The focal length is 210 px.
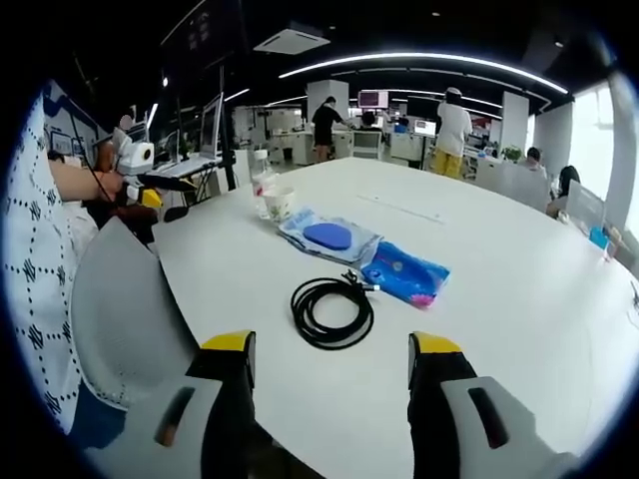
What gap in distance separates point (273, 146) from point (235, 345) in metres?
5.328

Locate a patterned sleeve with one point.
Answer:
(35,249)

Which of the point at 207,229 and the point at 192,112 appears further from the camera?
the point at 192,112

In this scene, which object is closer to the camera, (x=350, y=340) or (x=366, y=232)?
(x=350, y=340)

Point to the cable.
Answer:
(333, 311)

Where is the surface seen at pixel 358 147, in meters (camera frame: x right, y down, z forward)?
(0.440, -1.434, 2.923)

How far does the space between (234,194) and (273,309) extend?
23.68 inches

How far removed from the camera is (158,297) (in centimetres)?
27.8

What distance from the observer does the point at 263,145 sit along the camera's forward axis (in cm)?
471.7

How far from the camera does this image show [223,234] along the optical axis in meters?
0.481

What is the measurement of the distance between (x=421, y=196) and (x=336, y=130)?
3516mm

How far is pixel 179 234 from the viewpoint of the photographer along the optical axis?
48.8 cm

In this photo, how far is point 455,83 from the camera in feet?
11.860

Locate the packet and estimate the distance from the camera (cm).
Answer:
[404,272], 32.7 cm

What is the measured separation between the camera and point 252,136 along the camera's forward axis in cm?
490.6

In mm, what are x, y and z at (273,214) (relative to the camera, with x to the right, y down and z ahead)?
(-132, -67, 479)

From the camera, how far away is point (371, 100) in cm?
305.2

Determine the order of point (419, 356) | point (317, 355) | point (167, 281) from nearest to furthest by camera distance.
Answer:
point (419, 356)
point (317, 355)
point (167, 281)

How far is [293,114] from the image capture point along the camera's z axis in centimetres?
499.6

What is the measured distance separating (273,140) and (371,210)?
498.1 centimetres
